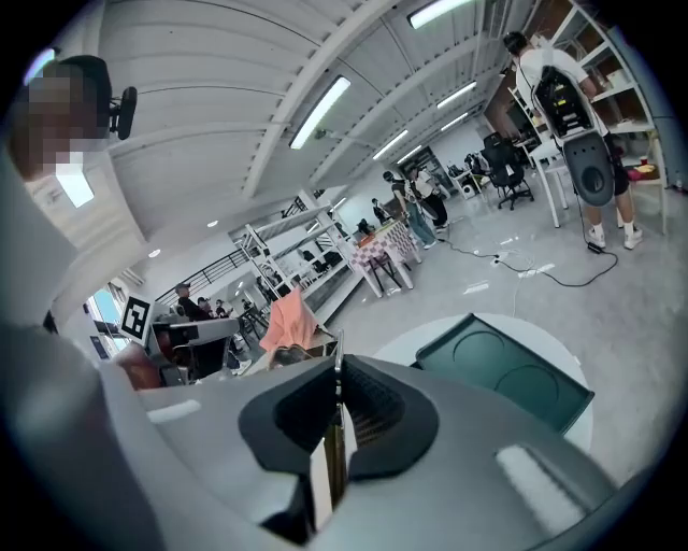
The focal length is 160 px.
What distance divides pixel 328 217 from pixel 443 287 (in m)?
2.98

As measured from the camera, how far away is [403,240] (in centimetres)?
216.4

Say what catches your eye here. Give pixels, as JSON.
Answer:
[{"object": "container", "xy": [505, 370]}]

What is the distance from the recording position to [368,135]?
10.652 feet

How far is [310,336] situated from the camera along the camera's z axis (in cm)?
185.4

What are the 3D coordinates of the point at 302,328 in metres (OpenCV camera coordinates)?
(-0.478, 0.604, 1.769)

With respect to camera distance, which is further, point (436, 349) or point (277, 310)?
point (277, 310)

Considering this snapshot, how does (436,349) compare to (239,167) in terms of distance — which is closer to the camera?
(436,349)

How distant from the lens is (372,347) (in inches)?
60.24

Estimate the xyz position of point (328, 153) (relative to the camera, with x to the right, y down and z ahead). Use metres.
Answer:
(-0.371, -2.804, 3.203)

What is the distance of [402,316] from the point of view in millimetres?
1641

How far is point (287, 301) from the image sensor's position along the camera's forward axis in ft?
7.08

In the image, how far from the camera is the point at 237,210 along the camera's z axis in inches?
100.07

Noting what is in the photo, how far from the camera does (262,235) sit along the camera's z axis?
2.49 metres

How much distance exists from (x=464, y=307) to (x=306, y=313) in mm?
1694

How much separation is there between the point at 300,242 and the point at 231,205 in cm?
144.6

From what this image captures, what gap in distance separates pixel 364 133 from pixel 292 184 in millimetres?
2119

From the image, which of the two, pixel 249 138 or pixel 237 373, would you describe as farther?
pixel 237 373
